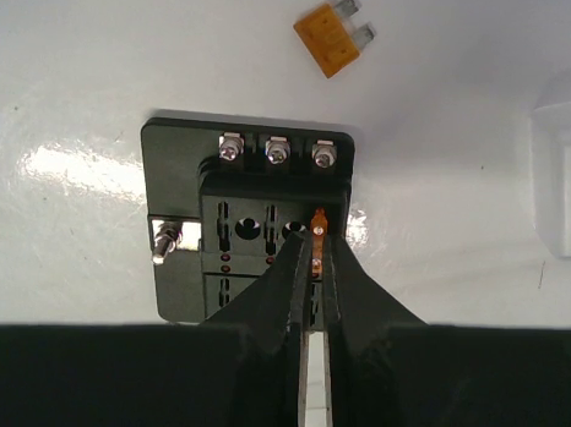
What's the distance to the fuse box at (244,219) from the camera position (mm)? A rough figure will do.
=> around 159 millimetres
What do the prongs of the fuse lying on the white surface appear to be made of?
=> The prongs appear to be made of metal.
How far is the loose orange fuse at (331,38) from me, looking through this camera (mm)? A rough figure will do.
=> around 139 millimetres
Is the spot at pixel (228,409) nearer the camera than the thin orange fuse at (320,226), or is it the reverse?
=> the spot at pixel (228,409)
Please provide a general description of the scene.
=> A black fuse block with metal screw terminals rests on a glossy white surface, with a dark two-fingered gripper reaching over it. An orange fuse is seated in the block near the fingertips, while another orange fuse lies loose on the surface beyond the block. Part of a whitish, translucent object is visible at the right edge.
